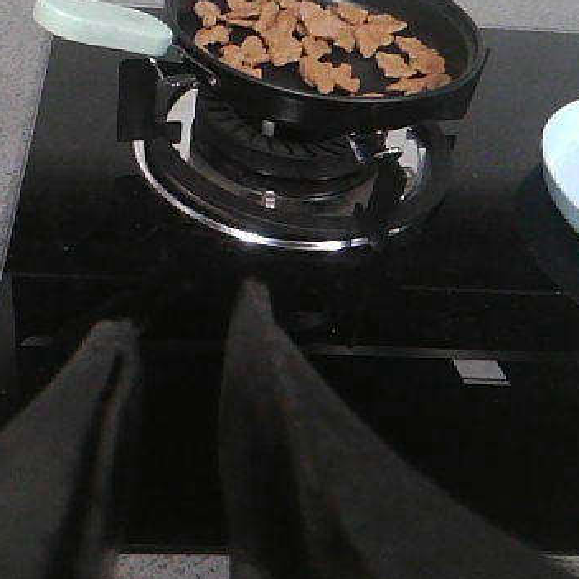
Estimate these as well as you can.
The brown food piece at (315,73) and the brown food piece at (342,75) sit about 1.4 cm from each other.
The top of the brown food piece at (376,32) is 7.6 cm above the counter.
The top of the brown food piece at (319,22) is 8.3 cm above the counter.
